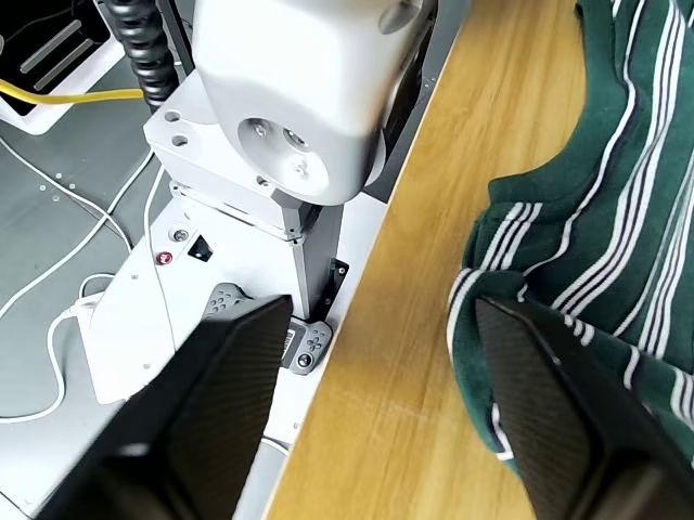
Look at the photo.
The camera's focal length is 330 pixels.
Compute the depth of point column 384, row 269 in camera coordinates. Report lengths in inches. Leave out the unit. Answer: 6
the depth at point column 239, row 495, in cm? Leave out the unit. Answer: 7
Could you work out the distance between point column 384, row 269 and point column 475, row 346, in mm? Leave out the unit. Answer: 47
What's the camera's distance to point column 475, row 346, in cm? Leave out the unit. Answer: 12
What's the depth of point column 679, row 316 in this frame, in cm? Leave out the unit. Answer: 14
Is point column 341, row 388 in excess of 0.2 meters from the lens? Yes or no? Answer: No
